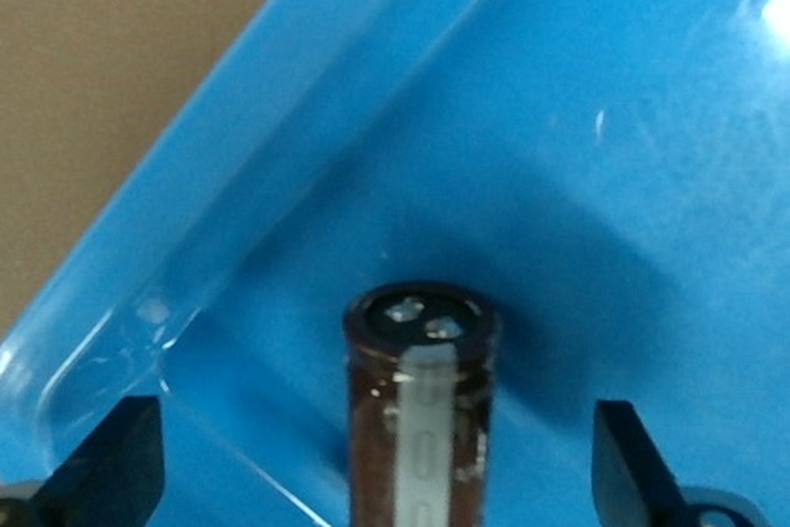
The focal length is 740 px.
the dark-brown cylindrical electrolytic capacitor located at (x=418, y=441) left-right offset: right: 0.4 inches
